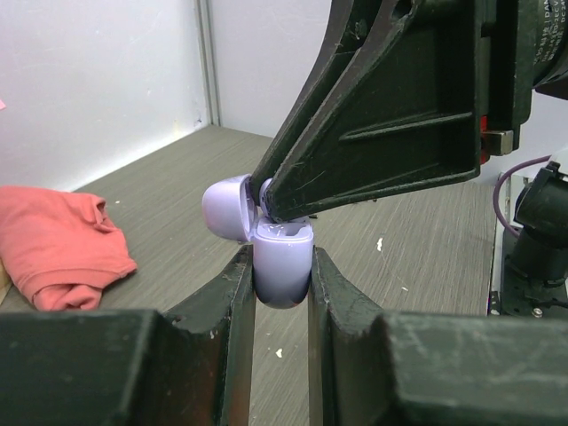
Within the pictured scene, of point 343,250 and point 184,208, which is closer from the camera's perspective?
point 343,250

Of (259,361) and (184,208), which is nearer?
(259,361)

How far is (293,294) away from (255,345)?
0.941 ft

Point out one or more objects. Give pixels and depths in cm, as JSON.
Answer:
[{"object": "case", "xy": [281, 271], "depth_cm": 11.0}]

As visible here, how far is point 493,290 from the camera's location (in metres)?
0.442

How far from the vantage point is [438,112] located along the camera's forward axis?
0.128 m

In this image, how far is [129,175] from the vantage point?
703mm

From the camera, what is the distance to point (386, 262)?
48.7 cm

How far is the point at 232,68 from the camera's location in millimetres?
881

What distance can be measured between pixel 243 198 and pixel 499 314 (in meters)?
0.417

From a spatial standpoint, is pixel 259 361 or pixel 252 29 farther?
pixel 252 29

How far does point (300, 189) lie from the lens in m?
0.123

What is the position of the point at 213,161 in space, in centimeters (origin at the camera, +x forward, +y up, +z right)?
(75.4, 11.4, -15.3)

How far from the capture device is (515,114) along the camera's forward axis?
0.419 feet

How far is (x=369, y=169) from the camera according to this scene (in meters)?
0.129

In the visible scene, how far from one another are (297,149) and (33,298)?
1.393ft

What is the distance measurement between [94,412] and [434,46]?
0.135m

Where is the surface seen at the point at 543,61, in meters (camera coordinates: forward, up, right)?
(0.142, 0.063, 0.107)
